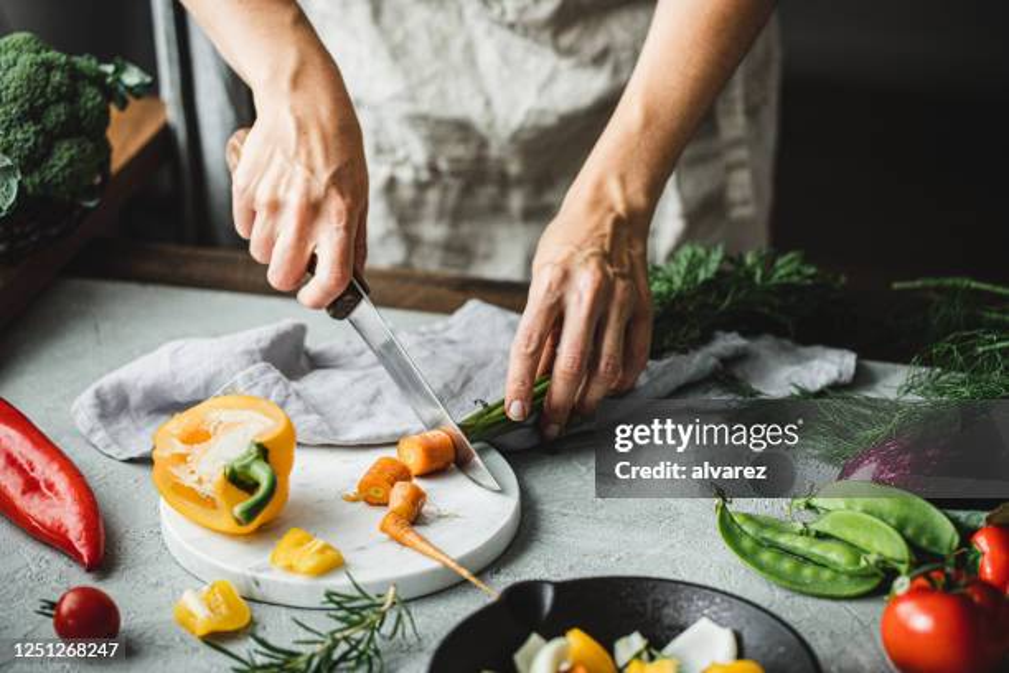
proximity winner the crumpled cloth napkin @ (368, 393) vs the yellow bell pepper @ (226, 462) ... the yellow bell pepper
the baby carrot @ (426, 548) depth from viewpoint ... 103.4 cm
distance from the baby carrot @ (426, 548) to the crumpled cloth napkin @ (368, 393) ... 18.3 cm
